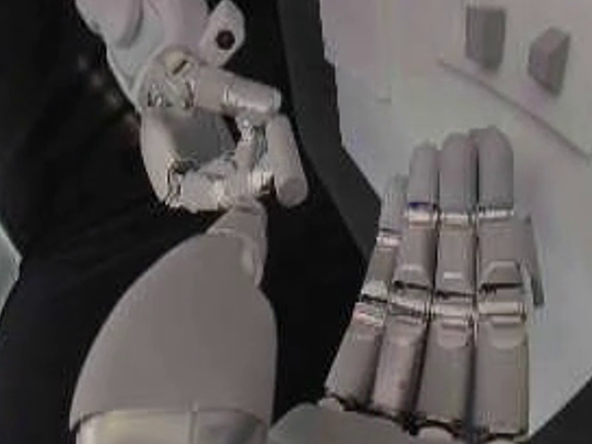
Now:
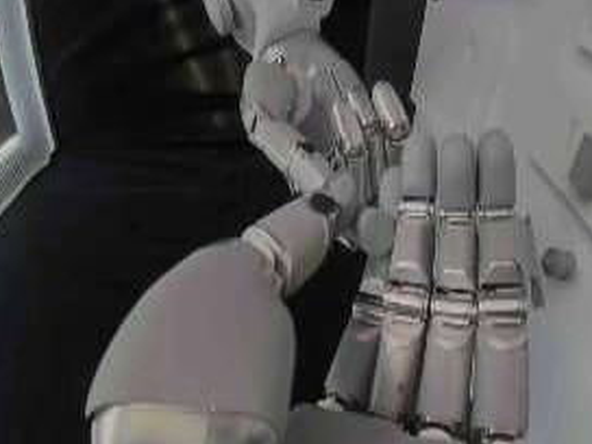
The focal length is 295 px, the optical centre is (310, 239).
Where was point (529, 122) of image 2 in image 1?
[426, 26]
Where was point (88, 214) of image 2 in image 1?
[68, 307]
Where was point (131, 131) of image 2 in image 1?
[87, 210]
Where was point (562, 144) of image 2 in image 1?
[459, 30]
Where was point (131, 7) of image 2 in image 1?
[54, 91]
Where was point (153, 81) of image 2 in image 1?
[94, 153]
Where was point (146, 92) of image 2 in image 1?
[91, 166]
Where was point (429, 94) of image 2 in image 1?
[340, 49]
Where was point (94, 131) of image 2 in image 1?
[53, 226]
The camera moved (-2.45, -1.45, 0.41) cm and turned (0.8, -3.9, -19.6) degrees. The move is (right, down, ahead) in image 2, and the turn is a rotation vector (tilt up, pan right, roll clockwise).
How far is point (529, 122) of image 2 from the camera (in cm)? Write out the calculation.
Match in image 1: (426, 26)
Lens distortion: too large to triangulate
Depth by eye ≈ 16.0 cm
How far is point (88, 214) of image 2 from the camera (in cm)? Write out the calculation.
Match in image 1: (68, 307)
Lens distortion: too large to triangulate
Depth by eye ≈ 114.5 cm
